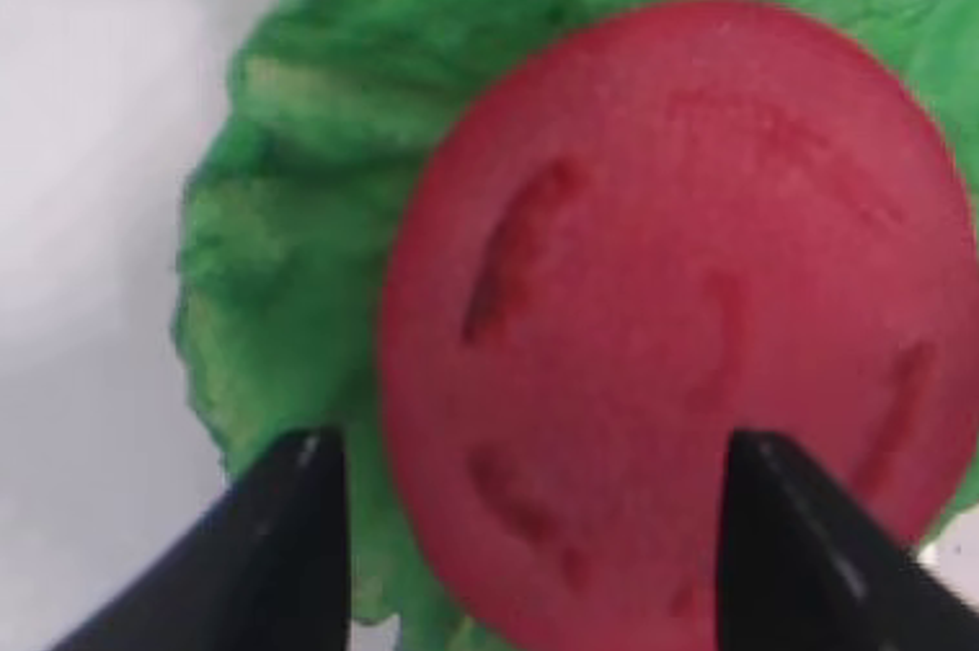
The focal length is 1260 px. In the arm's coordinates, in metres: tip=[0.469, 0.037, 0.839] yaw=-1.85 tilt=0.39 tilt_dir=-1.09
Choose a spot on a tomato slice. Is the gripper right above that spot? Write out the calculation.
Tomato slice: pixel (690, 233)
Where the gripper would land: (478, 413)
Gap right in the picture ≈ 0.025 m
Gap up in the picture ≈ 0.020 m
Picture right, in the arm's axes = (cos(yaw), sin(yaw)) = (cos(-1.85), sin(-1.85)) = (-0.276, -0.961)
Picture up, in the arm's axes = (-sin(yaw), cos(yaw)) = (0.961, -0.276)
Move = gap right × picture right + gap up × picture up = 0.025 × (-0.276, -0.961) + 0.020 × (0.961, -0.276) = (0.012, -0.030) m
Target = tip + move = (0.469, 0.037) + (0.012, -0.030) = (0.481, 0.007) m
Length of the move = √(0.012² + (-0.030)²) = 0.032 m
Lined up (within 0.02 m)? 0.032 ≥ 0.02, so no
